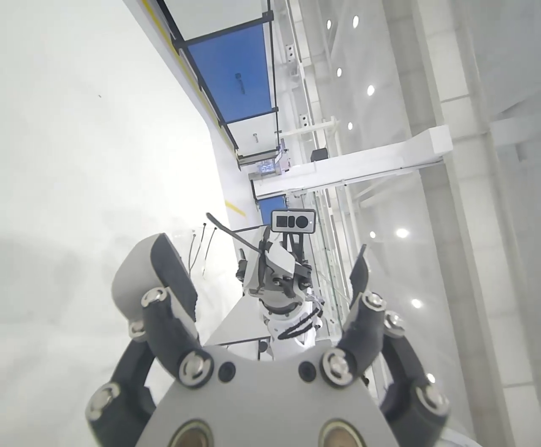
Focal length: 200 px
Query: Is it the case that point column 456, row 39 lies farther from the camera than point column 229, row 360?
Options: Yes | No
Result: Yes
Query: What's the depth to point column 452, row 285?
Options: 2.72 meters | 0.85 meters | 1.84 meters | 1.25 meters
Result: 2.72 meters
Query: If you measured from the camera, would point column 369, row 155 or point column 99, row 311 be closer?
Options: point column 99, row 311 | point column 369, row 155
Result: point column 99, row 311
